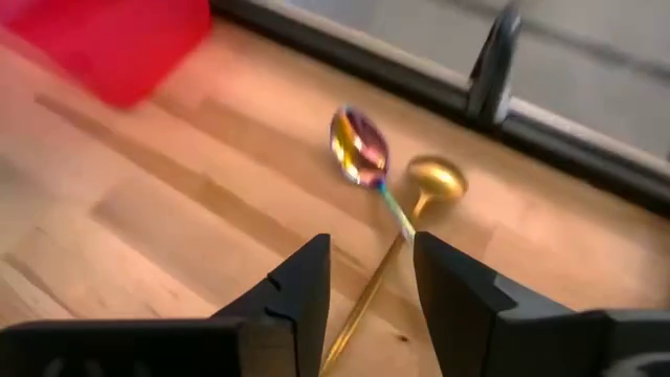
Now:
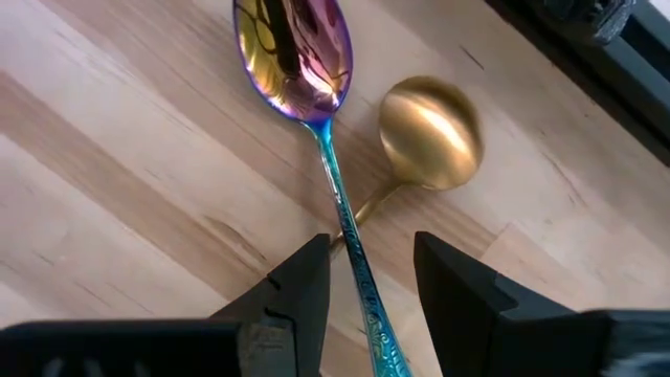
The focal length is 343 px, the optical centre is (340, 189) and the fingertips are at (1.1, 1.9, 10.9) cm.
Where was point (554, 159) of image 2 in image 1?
[504, 182]
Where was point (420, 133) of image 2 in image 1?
[430, 177]
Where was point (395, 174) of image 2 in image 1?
[423, 198]
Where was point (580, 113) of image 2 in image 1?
[514, 159]
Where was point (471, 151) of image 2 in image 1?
[459, 183]
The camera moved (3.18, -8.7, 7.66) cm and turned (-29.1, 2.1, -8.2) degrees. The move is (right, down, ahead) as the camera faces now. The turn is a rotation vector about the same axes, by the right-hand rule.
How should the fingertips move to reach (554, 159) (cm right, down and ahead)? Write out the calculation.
In image 1: (504, 182)
Lens distortion: small
Without the rotation = (504, 182) rotated by (29.1, -2.1, 8.2) degrees = (522, 19)
Parallax in y = 19 - 159 = -140 px
Pixels from centre = 19 - 189 = -170 px
Depth = (focal length × move down - pixels from centre × move ahead) / parallax = (343 × (-8.7) - (-170) × 7.66) / (-140) = (-2984.1 - (-1302.2)) / (-140) = -1681.9 / (-140) = 12.0 cm
Right of the camera = (x - centre x) × depth / focal length = (554 - 340) × 12.0 / 343 = 7.5 cm
Down from the camera = (y - centre y) × depth / focal length = (159 - 189) × 12.0 / 343 = -1.0 cm
From the fingertips = (right, down, depth) - fingertips = (7.5, -1.0, 12.0) - (1.1, 1.9, 10.9) = (6.4, -2.9, 1.1) cm
Is that point where the fingertips would close? no
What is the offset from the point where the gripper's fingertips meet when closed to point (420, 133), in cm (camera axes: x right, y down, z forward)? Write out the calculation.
In image 1: (430, 177)
Lens distortion: small
Without the rotation = (430, 177) rotated by (29.1, -2.1, 8.2) degrees = (444, -1)
Parallax in y = -1 - 133 = -134 px
Pixels from centre = -1 - 189 = -190 px
Depth = (focal length × move down - pixels from centre × move ahead) / parallax = (343 × (-8.7) - (-190) × 7.66) / (-134) = (-2984.1 - (-1455.4)) / (-134) = -1528.7 / (-134) = 11.4 cm
Right of the camera = (x - centre x) × depth / focal length = (420 - 340) × 11.4 / 343 = 2.7 cm
Down from the camera = (y - centre y) × depth / focal length = (133 - 189) × 11.4 / 343 = -1.9 cm
From the fingertips = (right, down, depth) - fingertips = (2.7, -1.9, 11.4) - (1.1, 1.9, 10.9) = (1.6, -3.8, 0.5) cm
Is that point where the fingertips would close? no
